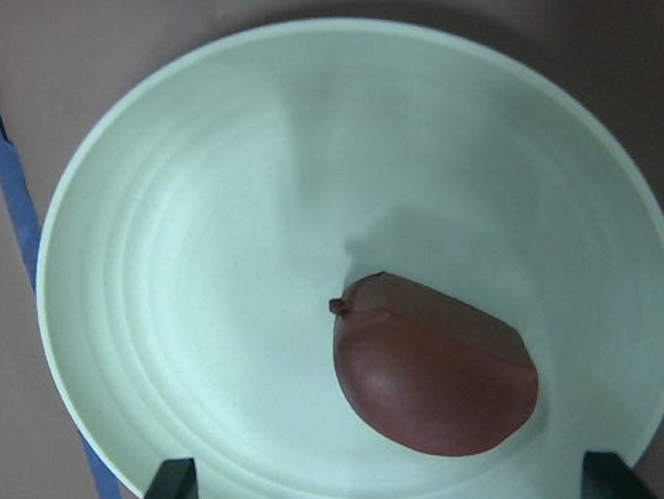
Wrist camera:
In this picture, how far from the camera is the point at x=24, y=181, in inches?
The camera is 8.5 in from the point at x=24, y=181.
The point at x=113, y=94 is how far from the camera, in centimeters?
It's about 19.9 cm away.
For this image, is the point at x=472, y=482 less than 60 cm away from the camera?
Yes.
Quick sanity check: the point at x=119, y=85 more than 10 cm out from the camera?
Yes.
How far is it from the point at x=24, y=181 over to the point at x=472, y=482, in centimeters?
Close to 18.6 cm.
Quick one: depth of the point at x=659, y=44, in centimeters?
I'd say 17.7 cm.
